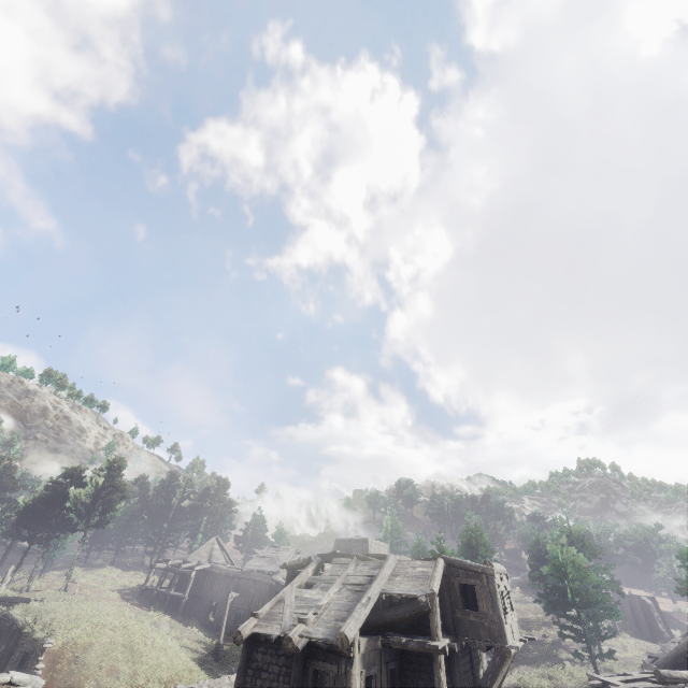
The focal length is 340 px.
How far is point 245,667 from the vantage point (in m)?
13.9

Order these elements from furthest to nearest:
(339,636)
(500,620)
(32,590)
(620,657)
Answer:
1. (32,590)
2. (620,657)
3. (500,620)
4. (339,636)

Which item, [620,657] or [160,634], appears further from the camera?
[620,657]

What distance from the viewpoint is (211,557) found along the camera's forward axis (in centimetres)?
4788

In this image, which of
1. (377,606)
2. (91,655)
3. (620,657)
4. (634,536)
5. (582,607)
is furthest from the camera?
(634,536)

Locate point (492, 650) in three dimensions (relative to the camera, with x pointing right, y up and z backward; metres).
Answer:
(13.80, -28.44, -31.88)

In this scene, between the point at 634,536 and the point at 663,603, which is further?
the point at 634,536

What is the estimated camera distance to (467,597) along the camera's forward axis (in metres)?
19.2

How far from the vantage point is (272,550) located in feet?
143

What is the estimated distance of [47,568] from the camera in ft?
172

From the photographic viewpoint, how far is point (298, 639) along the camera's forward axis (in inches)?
516

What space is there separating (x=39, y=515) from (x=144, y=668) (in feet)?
85.9

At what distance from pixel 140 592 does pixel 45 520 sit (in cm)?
1383

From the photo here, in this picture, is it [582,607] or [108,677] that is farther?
[582,607]

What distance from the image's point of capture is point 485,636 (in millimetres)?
14766

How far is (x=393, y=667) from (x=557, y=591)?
67.1 ft

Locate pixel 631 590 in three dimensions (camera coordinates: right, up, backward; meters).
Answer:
(62.33, -53.48, -74.56)

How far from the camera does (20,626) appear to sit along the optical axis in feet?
70.2

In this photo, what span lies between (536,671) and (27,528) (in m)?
53.4

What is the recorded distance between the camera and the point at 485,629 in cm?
1489

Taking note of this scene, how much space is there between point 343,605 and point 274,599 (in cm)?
356

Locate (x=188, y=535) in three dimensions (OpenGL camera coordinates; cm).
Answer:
(-2721, -3361, -6025)

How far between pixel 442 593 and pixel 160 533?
201ft
